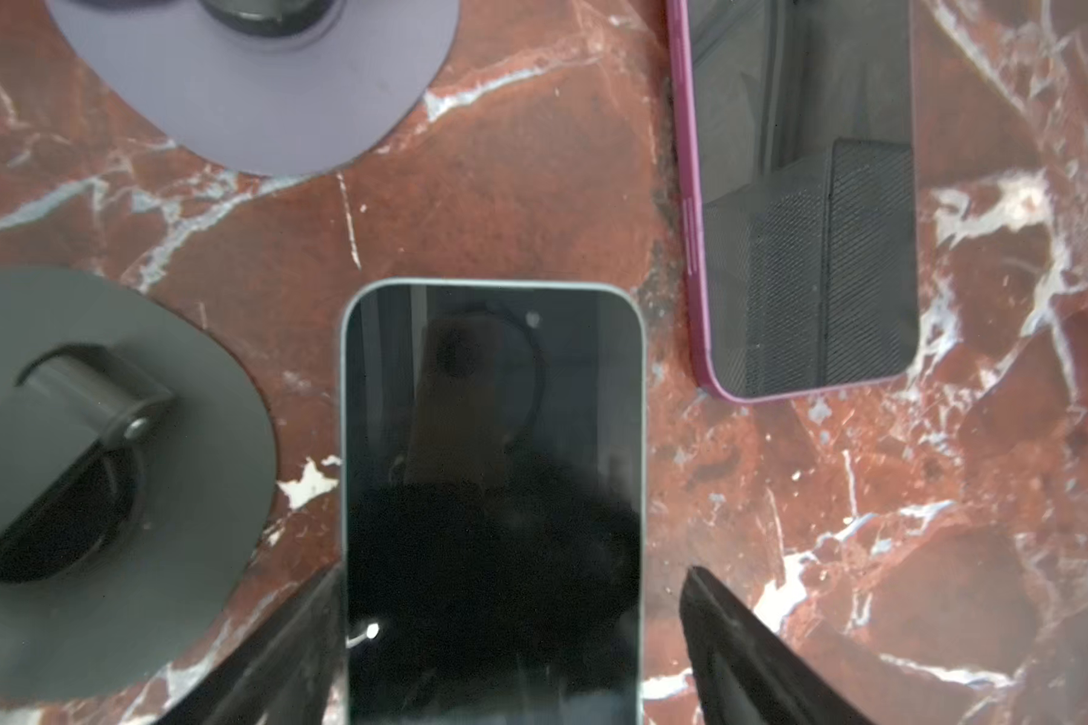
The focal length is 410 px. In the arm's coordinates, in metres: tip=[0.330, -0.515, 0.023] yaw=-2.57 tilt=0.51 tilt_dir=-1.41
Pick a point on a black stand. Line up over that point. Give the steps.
Black stand: pixel (91, 470)
Going straight down, the gripper lands at: (510, 586)
Error right in the picture ≈ -0.084 m
Error up in the picture ≈ 0.030 m
Picture right, in the arm's axes = (cos(yaw), sin(yaw)) = (cos(-2.57), sin(-2.57)) = (-0.841, -0.541)
Picture up, in the arm's axes = (-sin(yaw), cos(yaw)) = (0.541, -0.841)
Move = error right · picture right + error up · picture up = -0.084 · (-0.841, -0.541) + 0.030 · (0.541, -0.841) = (0.087, 0.020) m
New position = tip + move = (0.330, -0.515) + (0.087, 0.020) = (0.417, -0.495) m
Distance to move = √(0.087² + 0.020²) = 0.089 m
Already lined up (within 0.02 m)? 0.089 ≥ 0.02, so no
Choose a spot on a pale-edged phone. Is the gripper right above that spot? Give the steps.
Pale-edged phone: pixel (493, 502)
Going straight down, the gripper lands at: (510, 586)
Error right in the picture ≈ -0.004 m
Error up in the picture ≈ 0.019 m
Picture right, in the arm's axes = (cos(yaw), sin(yaw)) = (cos(-2.57), sin(-2.57)) = (-0.841, -0.541)
Picture up, in the arm's axes = (-sin(yaw), cos(yaw)) = (0.541, -0.841)
Move = error right · picture right + error up · picture up = -0.004 · (-0.841, -0.541) + 0.019 · (0.541, -0.841) = (0.014, -0.014) m
New position = tip + move = (0.330, -0.515) + (0.014, -0.014) = (0.344, -0.529) m
Distance to move = √(0.014² + (-0.014)²) = 0.01980 m
Lined up (within 0.02 m)? 0.01980 < 0.02, so yes
